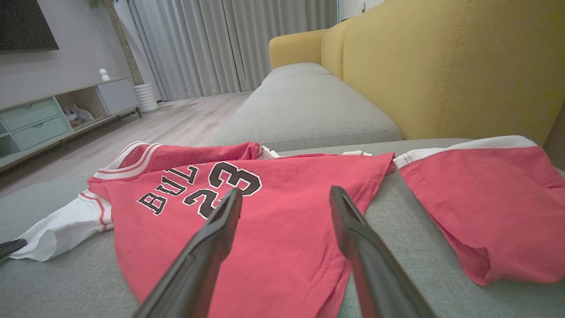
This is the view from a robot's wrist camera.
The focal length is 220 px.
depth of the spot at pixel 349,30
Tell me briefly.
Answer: About 4.0 ft.
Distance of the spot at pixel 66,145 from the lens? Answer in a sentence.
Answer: It's 6.5 ft away.
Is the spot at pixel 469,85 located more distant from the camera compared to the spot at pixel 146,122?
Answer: Nope
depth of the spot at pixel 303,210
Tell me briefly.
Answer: Close to 0.8 ft.
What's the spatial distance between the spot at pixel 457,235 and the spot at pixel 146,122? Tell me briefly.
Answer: About 9.7 ft apart.
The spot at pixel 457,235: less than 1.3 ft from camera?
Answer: Yep
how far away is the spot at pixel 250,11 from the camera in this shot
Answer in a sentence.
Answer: That's 9.8 ft.
